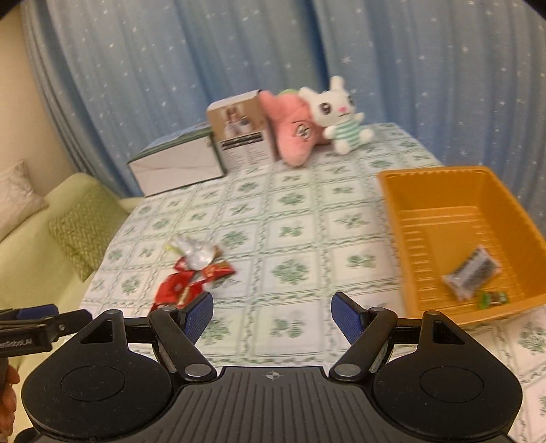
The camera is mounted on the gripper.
* **extra camera distance the spot at <214, 29> compared to the spot at <223, 327> (centimeters):** 33
* **the spot at <119, 211> camera distance (centimeters):** 124
* **the spot at <374, 187>/the spot at <75, 131> farther from lens:** spot at <75, 131>
